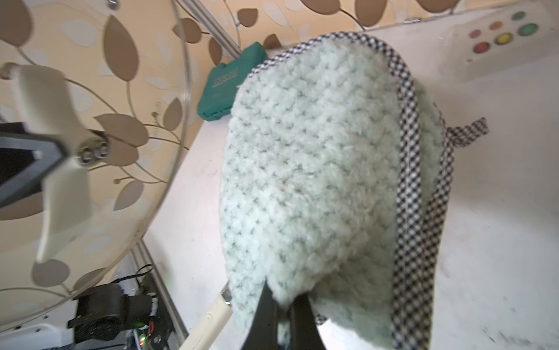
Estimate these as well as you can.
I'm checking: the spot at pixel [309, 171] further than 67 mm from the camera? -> Yes.
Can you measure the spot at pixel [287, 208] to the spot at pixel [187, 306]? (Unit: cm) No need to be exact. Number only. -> 48
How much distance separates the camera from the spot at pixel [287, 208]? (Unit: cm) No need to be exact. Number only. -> 8
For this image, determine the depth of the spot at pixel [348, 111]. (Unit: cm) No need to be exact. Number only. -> 9
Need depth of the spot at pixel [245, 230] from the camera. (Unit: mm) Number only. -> 96
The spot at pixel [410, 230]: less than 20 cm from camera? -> Yes.
